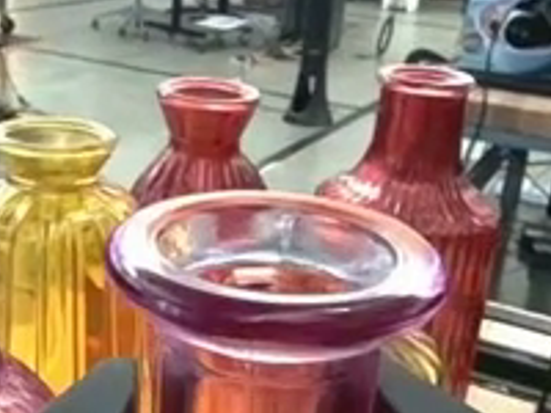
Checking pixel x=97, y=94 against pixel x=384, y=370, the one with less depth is pixel x=384, y=370.
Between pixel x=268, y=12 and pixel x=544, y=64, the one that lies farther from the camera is pixel x=268, y=12.
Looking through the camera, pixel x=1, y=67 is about 4.71 m away.
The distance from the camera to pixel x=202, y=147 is 0.31 m.
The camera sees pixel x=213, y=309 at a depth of 0.09 m.
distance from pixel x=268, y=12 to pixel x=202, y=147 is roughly 5.90 m
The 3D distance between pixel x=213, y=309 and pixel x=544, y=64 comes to 1.76 m.
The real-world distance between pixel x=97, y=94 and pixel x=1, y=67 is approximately 0.58 m.
